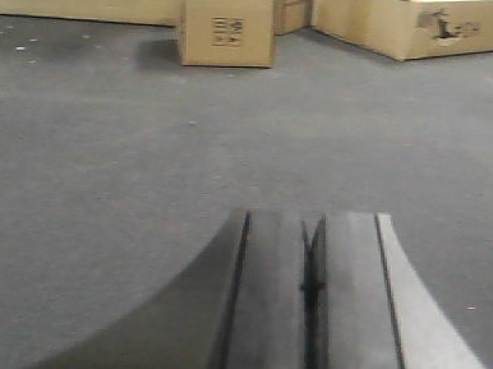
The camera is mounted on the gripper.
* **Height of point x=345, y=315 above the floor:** 158 millimetres
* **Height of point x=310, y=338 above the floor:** 157 millimetres
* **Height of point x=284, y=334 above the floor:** 157 millimetres
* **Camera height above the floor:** 215 millimetres
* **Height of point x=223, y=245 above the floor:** 156 millimetres
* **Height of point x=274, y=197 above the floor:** 0 millimetres
